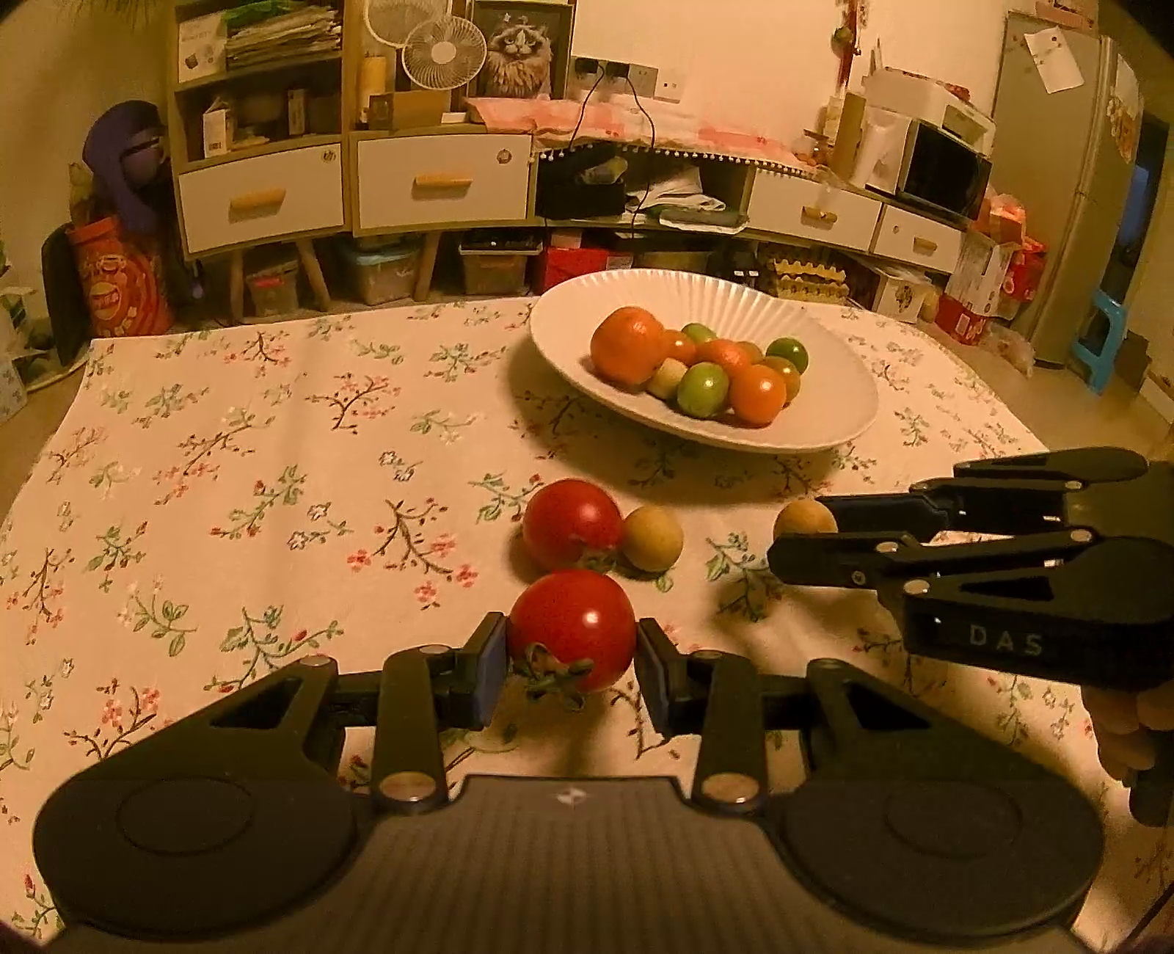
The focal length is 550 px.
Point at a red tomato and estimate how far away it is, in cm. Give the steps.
Location: (571, 627)
Edges: (518, 597), (633, 653)
Size in pixels = √((633 − 518)² + (653 − 597)²) = 128 px
Physical size ≈ 3.4 cm
Depth = focal length × physical size ÷ size in pixels = 550 × 3.4 ÷ 128 = 14.6 cm
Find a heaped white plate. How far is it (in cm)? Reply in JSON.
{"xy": [822, 425], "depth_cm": 27.4}
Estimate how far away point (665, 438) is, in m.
0.291
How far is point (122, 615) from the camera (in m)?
0.172
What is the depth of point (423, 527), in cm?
23.1
